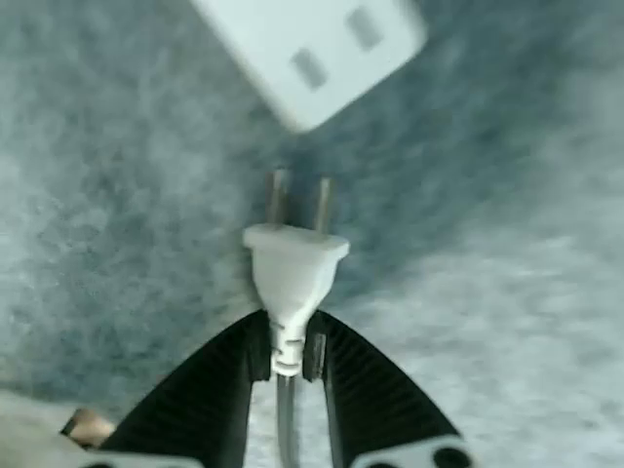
### Which of pixel 456,323 and the white outlet block at 313,55 is at the front, depth-wise?
The white outlet block at 313,55

### The white two-prong plug at 292,268 is how far from the camera (inches)? No need to be exact.
4 inches

### Which one is more in the foreground, pixel 113,56 or pixel 426,367?
Pixel 113,56

